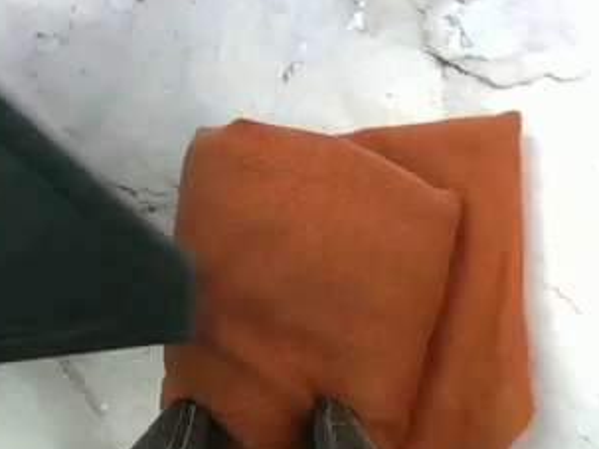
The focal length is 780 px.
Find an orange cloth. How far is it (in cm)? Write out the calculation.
Pixel: (358, 256)
Edge pixels: (162, 393), (528, 377)
Span in pixels = √((528 − 162)² + (393 − 377)²) = 366 px
Physical span ≈ 6.8 cm
Distance = focal length × physical span / span in pixels = 780 × 6.8 / 366 = 14.5 cm
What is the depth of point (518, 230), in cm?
15.1
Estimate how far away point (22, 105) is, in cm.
20.7
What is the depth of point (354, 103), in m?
0.172
